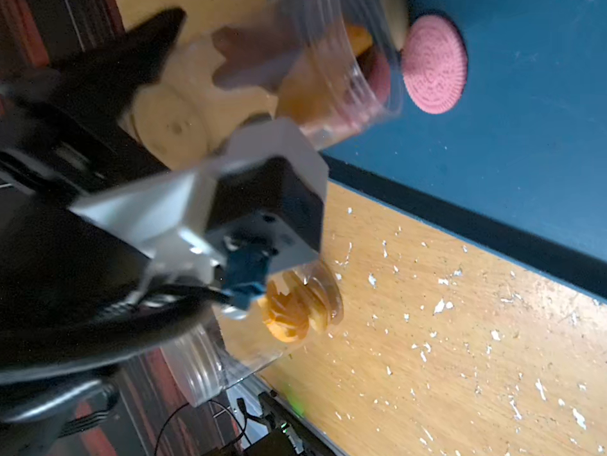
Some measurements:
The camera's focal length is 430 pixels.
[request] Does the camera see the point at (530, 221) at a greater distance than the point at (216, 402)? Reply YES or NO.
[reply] NO.
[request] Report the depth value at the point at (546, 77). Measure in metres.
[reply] 0.160
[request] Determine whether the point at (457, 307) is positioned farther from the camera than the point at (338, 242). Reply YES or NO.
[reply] NO.
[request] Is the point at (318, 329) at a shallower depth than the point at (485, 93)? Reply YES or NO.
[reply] NO.
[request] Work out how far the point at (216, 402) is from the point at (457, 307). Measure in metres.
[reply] 0.732
